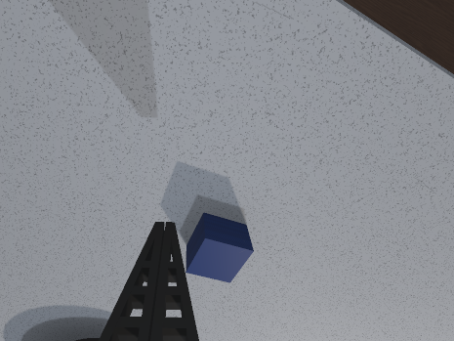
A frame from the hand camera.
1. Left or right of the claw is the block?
right
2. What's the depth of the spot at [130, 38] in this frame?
roughly 12.0 centimetres
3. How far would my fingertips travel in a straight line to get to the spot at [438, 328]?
roughly 36.1 centimetres
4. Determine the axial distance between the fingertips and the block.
roughly 2.8 centimetres
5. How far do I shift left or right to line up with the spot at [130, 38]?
left: 1.9 centimetres
